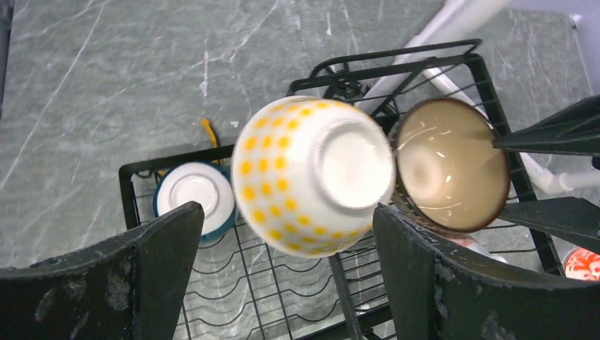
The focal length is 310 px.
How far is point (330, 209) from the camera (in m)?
0.177
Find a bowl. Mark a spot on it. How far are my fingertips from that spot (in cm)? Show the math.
Where the fingertips would meet: at (286, 207), depth ≈ 14.9 cm
Bowl: at (313, 173), depth ≈ 17.2 cm
Ahead = object depth - fingertip depth = 17.2 - 14.9 = 2.3 cm
Right of the fingertips ≈ 1.4 cm
Down from the fingertips ≈ -1.7 cm
Distance = sqrt(ahead^2 + right^2 + down^2) = sqrt(2.3^2 + 1.4^2 + (-1.7)^2) = 3.2 cm
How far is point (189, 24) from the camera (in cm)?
51.3
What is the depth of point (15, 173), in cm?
41.6
